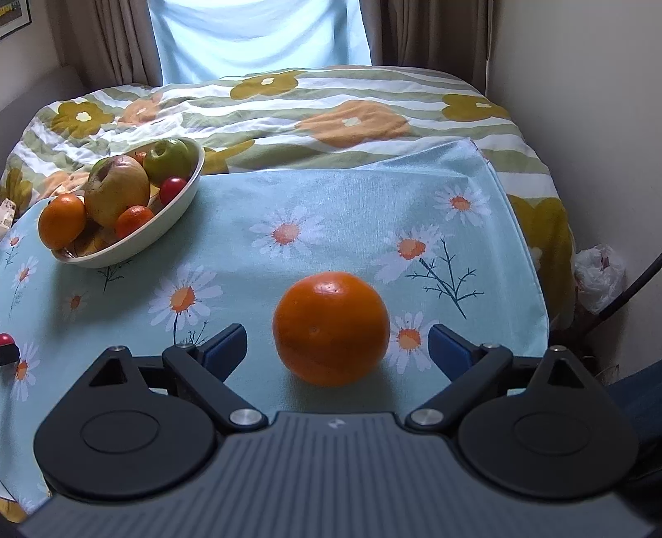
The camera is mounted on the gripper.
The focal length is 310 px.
Operator: Okay, the large orange versus the white plastic bag: which one's closer to the camera?
Robot: The large orange
Operator: Can I get the width of the large orange?
Robot: 5.6cm
Operator: distance camera the bowl
Robot: 23.1cm
